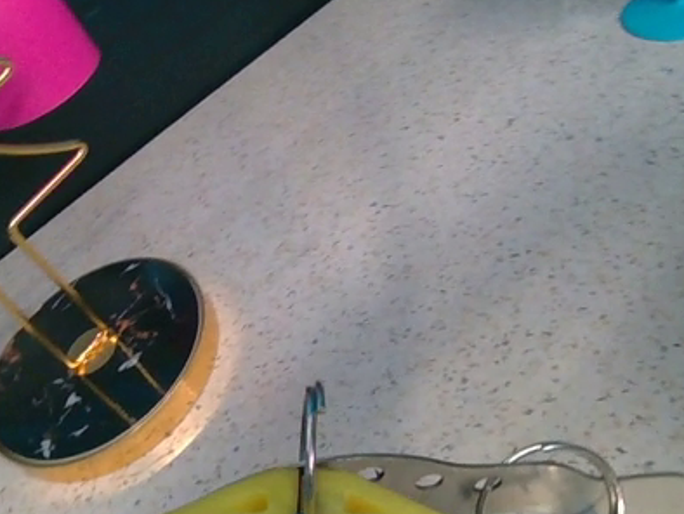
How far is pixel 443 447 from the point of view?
1.050 ft

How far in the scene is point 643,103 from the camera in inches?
17.07

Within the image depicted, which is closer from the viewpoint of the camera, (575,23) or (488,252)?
(488,252)

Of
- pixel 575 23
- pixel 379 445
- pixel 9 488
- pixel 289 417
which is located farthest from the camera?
pixel 575 23

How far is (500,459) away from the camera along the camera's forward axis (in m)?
0.31

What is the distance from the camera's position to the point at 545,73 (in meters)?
0.48

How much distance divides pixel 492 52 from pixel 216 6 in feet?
0.83

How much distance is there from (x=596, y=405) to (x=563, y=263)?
8.7 cm

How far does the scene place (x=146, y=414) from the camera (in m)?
0.36

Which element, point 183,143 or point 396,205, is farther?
point 183,143

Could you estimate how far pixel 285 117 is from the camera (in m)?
0.56

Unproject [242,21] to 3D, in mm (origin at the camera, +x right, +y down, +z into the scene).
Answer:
(-94, -221, 631)

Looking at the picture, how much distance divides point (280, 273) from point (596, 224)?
189mm

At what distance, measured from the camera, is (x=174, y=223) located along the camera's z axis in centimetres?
50.7

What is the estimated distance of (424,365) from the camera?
13.94 inches

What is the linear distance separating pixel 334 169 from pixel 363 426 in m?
0.21

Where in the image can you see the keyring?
[309, 428]

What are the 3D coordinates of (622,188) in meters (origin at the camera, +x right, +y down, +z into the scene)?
(0.158, -0.039, 0.392)
